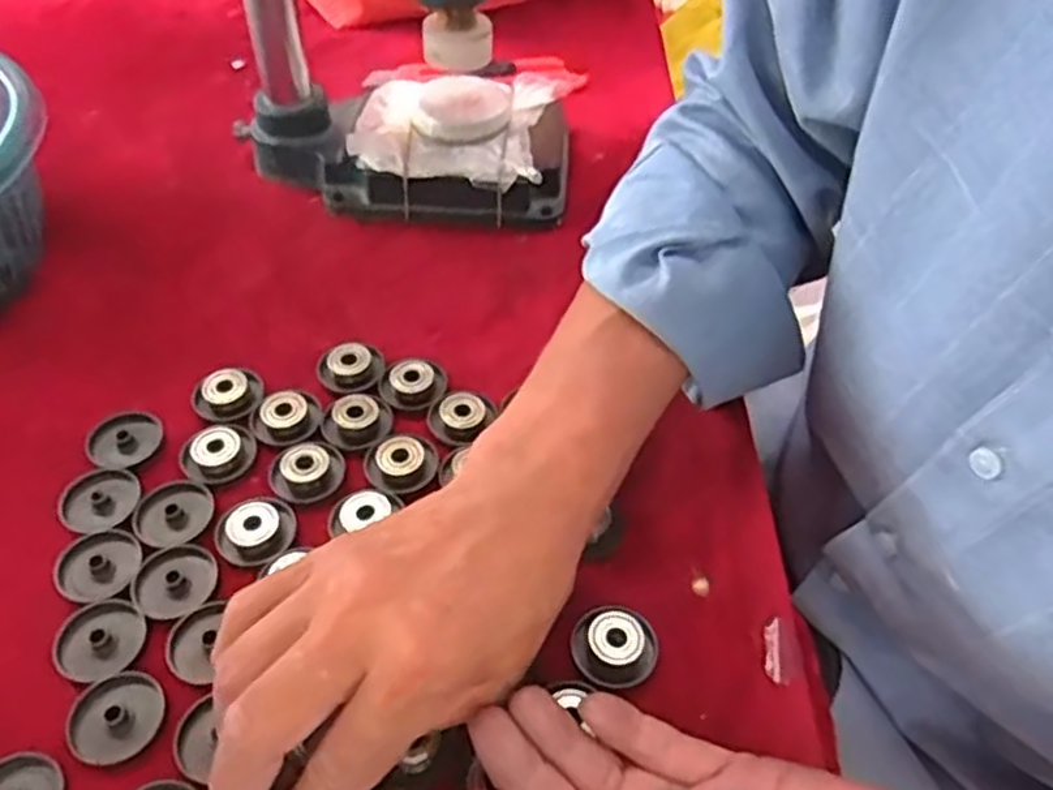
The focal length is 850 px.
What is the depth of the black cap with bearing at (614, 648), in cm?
33.7
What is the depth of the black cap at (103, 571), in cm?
35.3
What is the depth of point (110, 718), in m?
0.313
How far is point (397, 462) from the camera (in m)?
0.389
